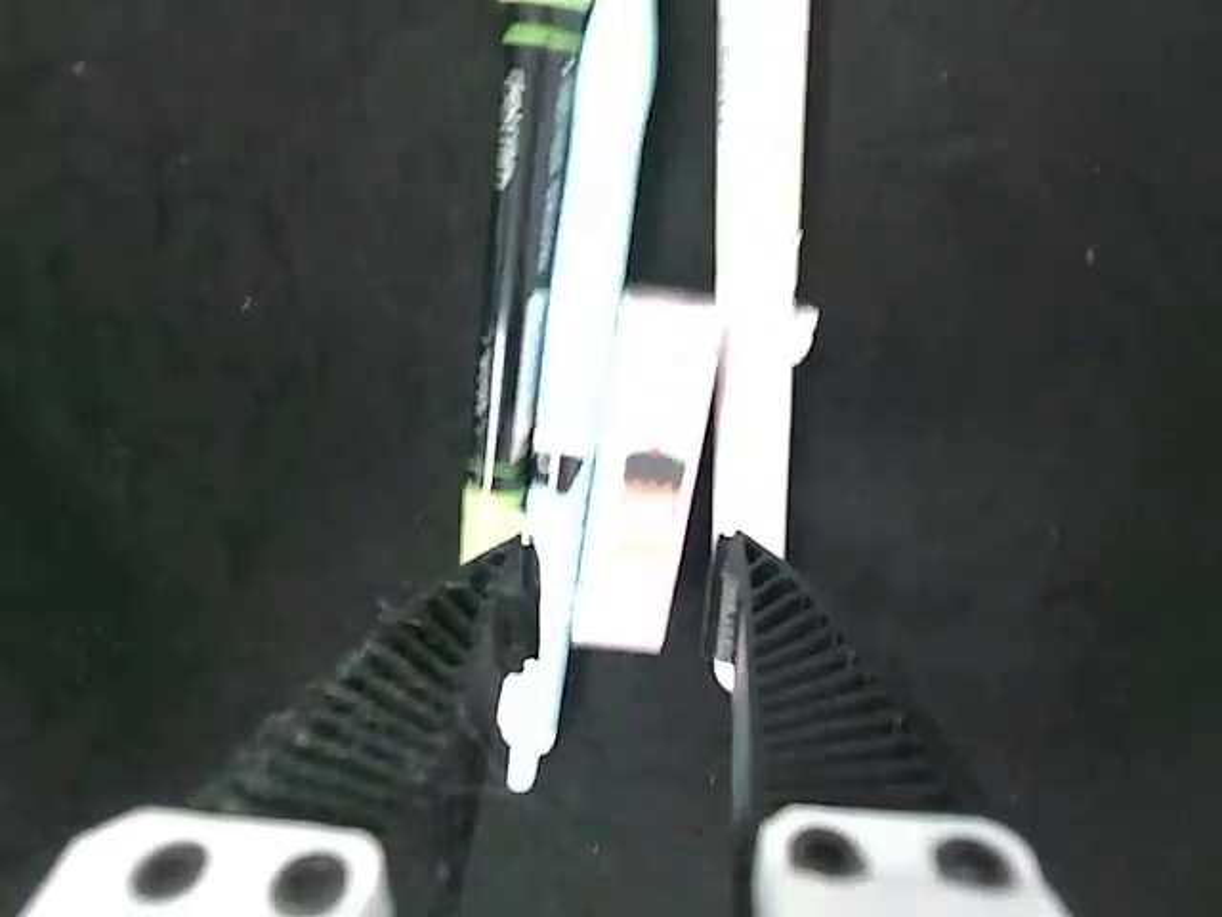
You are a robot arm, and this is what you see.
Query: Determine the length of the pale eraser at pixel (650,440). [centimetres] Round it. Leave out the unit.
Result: 7
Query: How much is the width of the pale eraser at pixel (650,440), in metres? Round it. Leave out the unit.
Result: 0.02
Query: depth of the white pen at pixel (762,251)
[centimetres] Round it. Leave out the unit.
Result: 14
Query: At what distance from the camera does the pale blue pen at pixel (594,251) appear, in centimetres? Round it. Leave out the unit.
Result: 14
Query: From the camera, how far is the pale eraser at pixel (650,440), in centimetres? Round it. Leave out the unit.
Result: 15
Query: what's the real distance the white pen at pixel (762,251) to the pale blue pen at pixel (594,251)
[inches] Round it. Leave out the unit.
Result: 1
